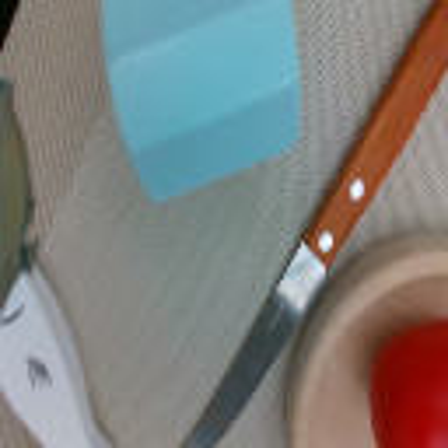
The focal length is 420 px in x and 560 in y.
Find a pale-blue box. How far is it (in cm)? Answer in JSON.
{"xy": [204, 92], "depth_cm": 10.8}
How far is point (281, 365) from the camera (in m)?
0.201
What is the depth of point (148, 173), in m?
0.120
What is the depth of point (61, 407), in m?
0.188
